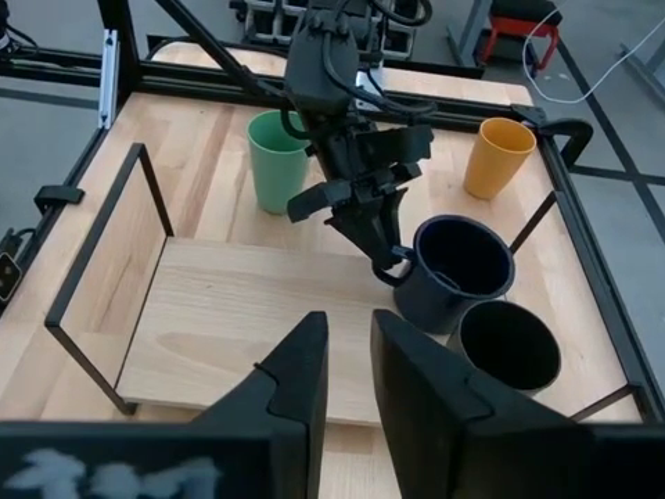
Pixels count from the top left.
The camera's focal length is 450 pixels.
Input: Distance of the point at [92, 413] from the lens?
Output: 42.4 centimeters
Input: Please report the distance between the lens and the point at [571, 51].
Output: 297.2 centimeters
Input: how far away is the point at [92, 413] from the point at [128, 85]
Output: 56.0 centimeters
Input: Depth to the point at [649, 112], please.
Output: 261.3 centimeters
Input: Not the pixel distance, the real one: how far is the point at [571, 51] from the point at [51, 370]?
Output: 341.8 centimeters
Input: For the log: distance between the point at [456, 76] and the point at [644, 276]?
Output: 136.6 centimeters
